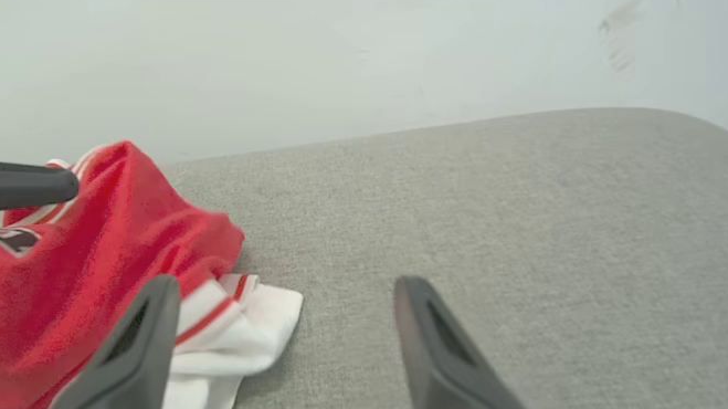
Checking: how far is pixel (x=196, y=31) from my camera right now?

541 mm

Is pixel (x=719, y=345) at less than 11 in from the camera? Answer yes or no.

yes

